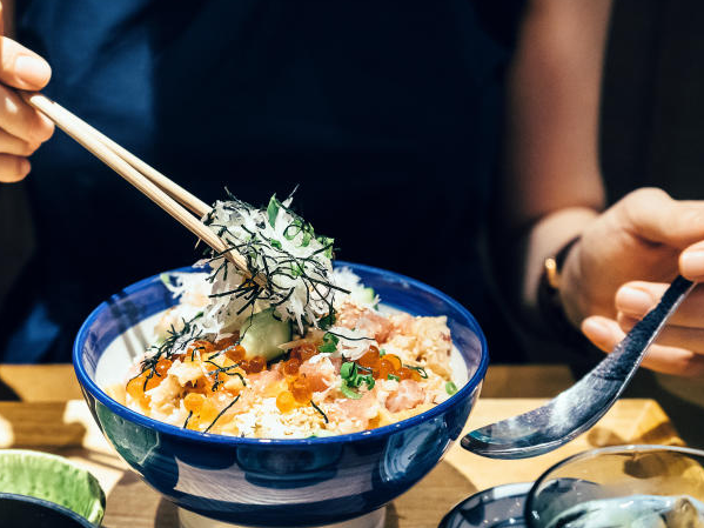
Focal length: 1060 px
Prompt: Camera distance of the pair of chopsticks at (52, 109)? Roughly is fine.
Response: 41 cm or so.

